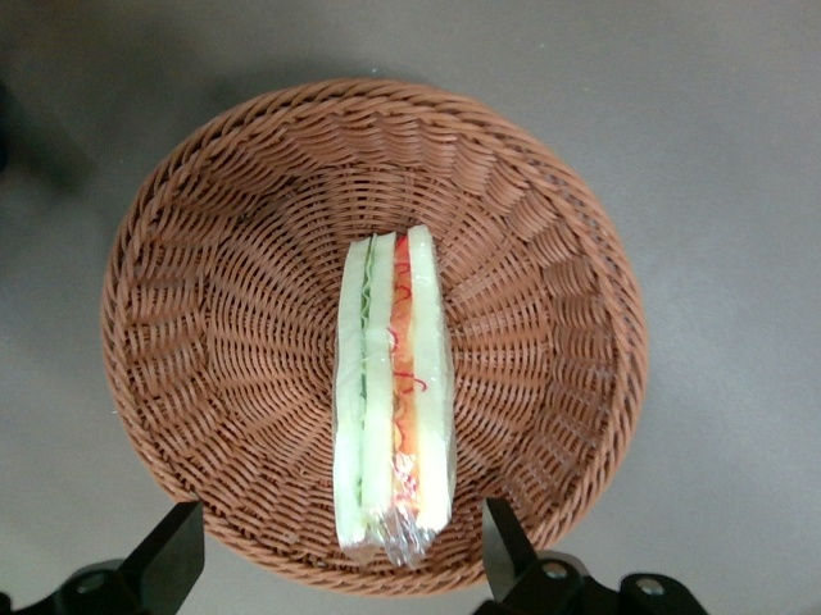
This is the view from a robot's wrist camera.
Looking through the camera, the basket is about 30.9 centimetres away.
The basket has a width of 28.5 centimetres.
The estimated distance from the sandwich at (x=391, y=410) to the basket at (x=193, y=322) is 16.2 centimetres.
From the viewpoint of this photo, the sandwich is 21.6 centimetres away.
